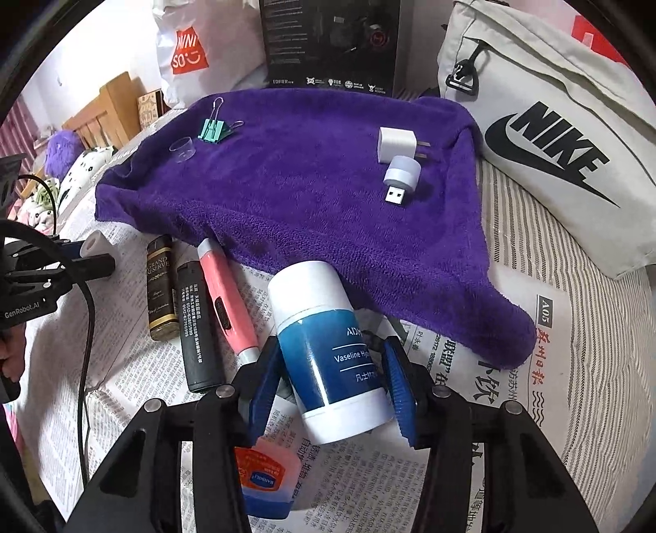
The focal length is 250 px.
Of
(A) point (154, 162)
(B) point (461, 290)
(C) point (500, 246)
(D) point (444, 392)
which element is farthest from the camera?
(A) point (154, 162)

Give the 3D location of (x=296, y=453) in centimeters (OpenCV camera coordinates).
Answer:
(-1.7, 8.2, 9.6)

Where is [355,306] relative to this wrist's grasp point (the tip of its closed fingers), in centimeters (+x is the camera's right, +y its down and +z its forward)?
(1.1, -2.2, 0.3)

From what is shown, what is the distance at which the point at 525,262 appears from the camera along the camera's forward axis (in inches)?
5.82

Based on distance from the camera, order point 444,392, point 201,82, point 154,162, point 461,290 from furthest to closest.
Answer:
point 201,82 > point 154,162 > point 461,290 > point 444,392

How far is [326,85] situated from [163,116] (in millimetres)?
330

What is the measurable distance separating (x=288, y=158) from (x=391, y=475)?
237 mm

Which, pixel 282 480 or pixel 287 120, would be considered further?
pixel 287 120

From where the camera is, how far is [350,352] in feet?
0.299

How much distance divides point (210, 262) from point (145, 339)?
0.069 meters

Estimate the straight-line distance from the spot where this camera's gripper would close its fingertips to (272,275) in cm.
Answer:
5.6

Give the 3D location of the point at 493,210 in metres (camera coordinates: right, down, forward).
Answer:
(0.134, -0.057, 0.175)

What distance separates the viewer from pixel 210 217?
4.90 inches

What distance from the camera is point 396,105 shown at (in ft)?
0.680

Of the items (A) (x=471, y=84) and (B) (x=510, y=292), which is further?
(A) (x=471, y=84)

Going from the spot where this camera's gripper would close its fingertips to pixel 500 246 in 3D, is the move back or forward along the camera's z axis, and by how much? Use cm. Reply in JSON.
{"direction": "forward", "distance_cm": 2.6}

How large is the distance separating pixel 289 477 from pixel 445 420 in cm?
6.6

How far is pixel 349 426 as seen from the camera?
0.078 m

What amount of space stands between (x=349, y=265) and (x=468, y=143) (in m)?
0.161

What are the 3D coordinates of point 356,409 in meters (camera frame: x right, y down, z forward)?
(0.008, 0.046, 0.080)

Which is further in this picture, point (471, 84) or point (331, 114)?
point (331, 114)

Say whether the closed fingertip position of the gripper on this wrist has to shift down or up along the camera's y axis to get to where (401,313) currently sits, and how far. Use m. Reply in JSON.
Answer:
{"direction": "up", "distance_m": 0.019}

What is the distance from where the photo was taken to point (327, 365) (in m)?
0.087

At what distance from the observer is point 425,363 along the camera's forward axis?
11.7 centimetres

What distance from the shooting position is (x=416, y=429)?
0.063m

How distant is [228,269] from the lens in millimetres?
138

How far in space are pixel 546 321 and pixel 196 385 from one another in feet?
0.672
